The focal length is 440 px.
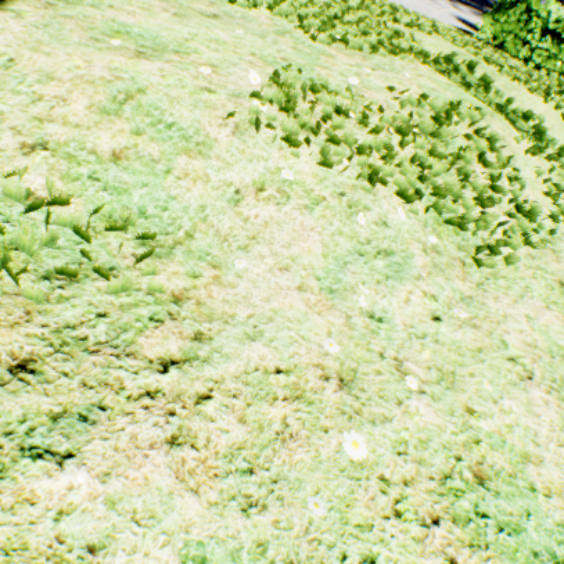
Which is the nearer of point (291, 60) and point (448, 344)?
point (448, 344)

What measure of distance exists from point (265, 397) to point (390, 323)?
0.94m

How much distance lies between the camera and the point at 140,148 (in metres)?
2.15

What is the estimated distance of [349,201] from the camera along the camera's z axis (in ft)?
8.45

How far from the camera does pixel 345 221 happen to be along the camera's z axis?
8.32 feet

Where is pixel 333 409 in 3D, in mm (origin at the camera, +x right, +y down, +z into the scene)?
(189, 486, 1878)

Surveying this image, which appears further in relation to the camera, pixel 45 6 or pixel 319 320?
pixel 45 6

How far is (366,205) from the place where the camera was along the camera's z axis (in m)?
2.62

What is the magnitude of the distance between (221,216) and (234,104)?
2.68 feet

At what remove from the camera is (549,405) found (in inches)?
101

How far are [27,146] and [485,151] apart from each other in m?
3.64

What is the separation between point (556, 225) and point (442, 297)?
2.28m

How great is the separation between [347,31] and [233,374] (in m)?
4.23

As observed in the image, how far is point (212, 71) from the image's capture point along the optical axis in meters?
2.80

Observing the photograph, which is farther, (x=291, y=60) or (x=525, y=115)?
(x=525, y=115)

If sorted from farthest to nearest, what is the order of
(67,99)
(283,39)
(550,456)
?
(283,39)
(550,456)
(67,99)

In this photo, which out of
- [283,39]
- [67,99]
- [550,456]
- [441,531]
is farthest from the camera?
[283,39]

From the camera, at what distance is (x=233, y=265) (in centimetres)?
218

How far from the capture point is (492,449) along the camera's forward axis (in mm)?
2148

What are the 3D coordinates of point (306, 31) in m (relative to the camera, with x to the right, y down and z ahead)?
(0.24, -2.38, 3.96)

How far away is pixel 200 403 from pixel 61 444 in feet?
1.53

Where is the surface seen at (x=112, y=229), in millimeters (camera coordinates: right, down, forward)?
(-777, -244, 1940)

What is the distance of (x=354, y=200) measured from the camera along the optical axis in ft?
8.49
